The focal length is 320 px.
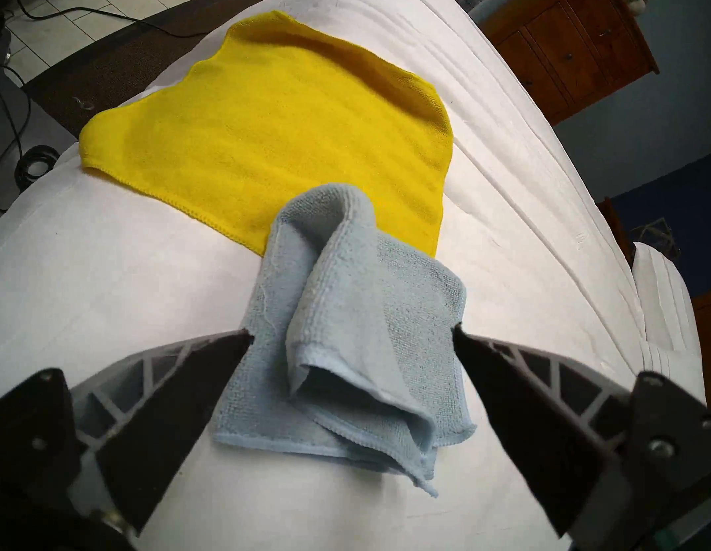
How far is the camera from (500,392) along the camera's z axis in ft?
0.28

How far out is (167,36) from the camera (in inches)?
39.41

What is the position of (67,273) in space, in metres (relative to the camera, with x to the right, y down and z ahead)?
(-0.128, 0.001, 0.124)

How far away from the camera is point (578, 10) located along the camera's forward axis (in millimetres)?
1110

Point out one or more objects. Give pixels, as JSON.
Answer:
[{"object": "pale blue towel", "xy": [357, 339]}]

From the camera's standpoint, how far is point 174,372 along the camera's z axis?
7.4 centimetres

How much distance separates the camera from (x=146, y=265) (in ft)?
0.46

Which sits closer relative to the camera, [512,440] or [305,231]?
[512,440]

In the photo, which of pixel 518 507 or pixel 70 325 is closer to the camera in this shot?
pixel 70 325

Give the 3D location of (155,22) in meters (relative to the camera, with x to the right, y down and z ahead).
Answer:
(-0.760, -0.945, 0.969)

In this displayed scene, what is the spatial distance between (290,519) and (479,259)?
0.877 ft

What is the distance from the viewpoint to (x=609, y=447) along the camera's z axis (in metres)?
0.05

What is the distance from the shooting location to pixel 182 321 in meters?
0.14

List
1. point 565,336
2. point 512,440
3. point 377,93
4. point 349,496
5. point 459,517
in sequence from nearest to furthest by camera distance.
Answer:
point 512,440
point 349,496
point 459,517
point 377,93
point 565,336

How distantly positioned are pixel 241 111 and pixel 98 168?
0.321ft

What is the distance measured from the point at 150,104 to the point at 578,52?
1.86 meters

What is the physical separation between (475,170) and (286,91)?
0.25 metres

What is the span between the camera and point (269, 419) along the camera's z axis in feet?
0.43
